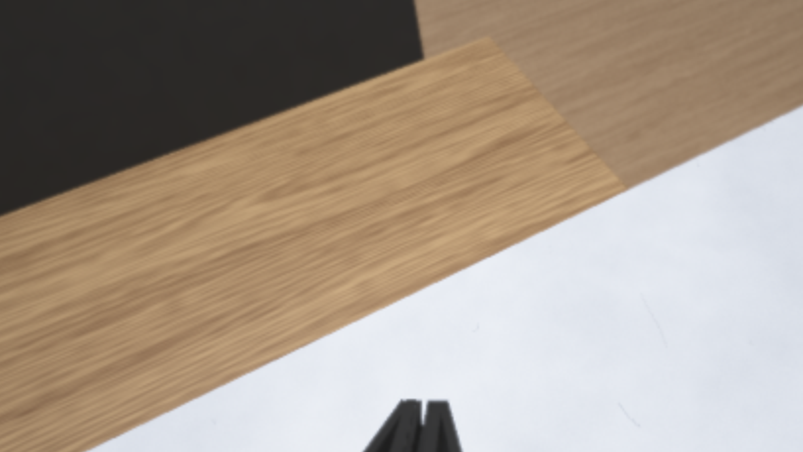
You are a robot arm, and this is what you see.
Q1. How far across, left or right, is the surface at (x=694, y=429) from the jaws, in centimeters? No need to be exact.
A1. Right by 9 cm.

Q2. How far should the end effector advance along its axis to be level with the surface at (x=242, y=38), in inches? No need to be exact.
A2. 14 in.

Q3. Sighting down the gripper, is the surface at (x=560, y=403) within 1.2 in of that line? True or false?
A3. False.

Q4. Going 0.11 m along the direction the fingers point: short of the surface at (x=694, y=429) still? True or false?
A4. False.

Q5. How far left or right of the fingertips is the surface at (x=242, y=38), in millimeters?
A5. Left by 175 mm.

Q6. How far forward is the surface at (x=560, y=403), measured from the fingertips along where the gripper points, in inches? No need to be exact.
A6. 3 in.

